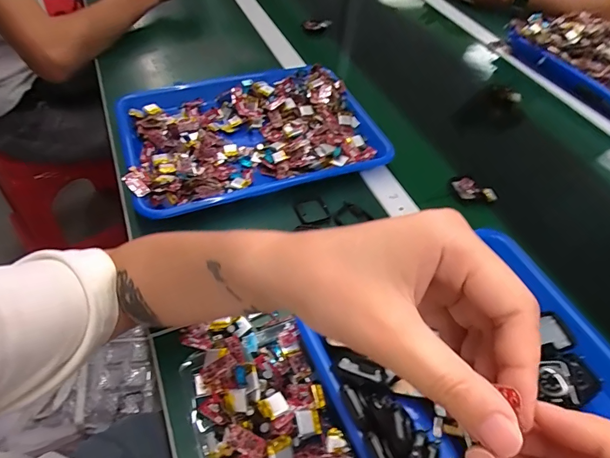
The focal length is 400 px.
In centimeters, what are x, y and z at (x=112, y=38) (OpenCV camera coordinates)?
(-38.8, -38.4, 80.4)

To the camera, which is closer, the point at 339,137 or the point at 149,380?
the point at 339,137

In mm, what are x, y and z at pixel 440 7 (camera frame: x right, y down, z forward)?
(394, -643, 1165)

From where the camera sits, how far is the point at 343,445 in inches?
12.03

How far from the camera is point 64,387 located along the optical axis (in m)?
0.817

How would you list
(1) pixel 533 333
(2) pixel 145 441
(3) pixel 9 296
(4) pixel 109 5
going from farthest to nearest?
1. (4) pixel 109 5
2. (2) pixel 145 441
3. (3) pixel 9 296
4. (1) pixel 533 333

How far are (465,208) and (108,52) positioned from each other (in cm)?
70.0

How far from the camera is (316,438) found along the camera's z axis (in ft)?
1.020

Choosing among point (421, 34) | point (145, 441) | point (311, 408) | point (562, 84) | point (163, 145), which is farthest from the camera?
point (421, 34)

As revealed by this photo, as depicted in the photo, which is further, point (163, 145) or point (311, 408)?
point (163, 145)

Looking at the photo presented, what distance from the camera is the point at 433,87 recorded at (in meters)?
1.455

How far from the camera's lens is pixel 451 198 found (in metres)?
0.523

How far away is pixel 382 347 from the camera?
0.466 feet

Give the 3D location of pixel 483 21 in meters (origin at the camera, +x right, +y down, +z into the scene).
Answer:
(0.543, -0.632, 1.221)

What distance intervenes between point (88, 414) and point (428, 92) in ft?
4.670

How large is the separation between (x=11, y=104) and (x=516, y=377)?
3.642ft

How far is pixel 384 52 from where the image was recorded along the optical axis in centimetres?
140.7

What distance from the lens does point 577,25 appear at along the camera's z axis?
792 mm

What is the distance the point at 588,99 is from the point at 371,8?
0.754 meters

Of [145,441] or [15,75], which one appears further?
[15,75]

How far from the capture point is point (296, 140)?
1.731ft

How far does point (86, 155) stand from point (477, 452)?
114.9 centimetres

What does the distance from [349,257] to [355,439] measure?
8.03 inches
